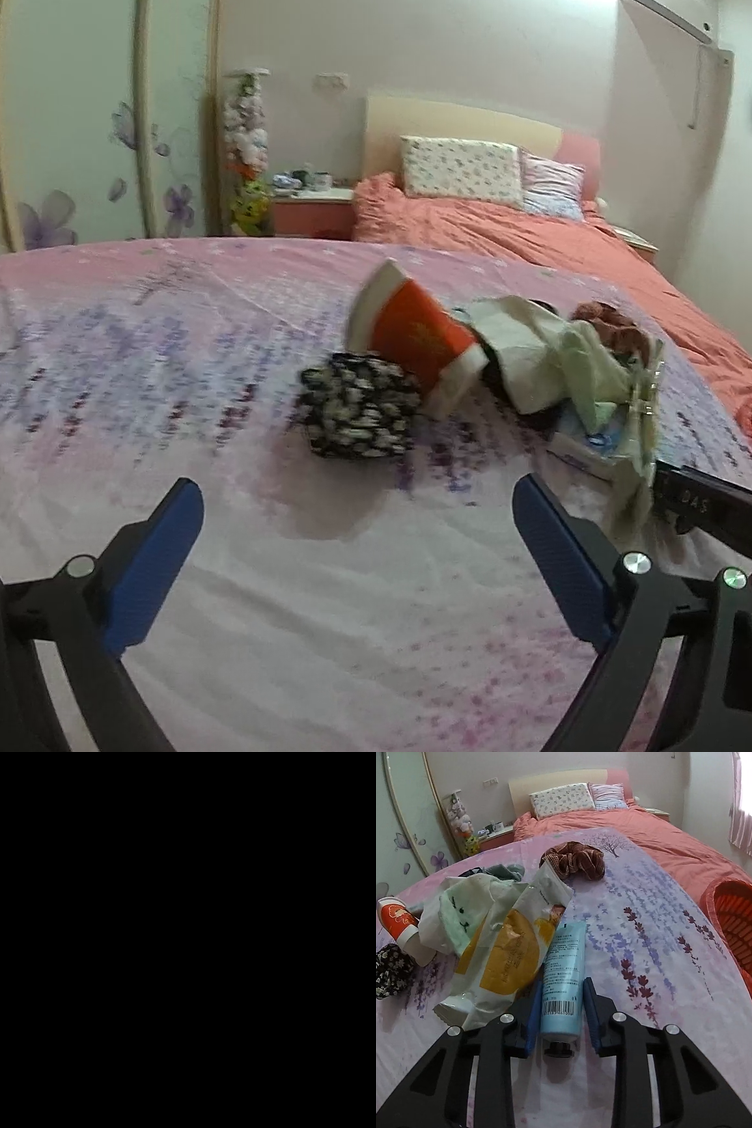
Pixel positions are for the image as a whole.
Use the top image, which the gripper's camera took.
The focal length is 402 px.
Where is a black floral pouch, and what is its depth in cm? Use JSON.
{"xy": [360, 407], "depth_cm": 20.1}
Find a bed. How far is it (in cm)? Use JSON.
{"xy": [526, 225], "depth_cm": 166.0}
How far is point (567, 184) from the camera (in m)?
1.888
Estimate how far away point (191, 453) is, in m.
0.215
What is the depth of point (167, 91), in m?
1.236
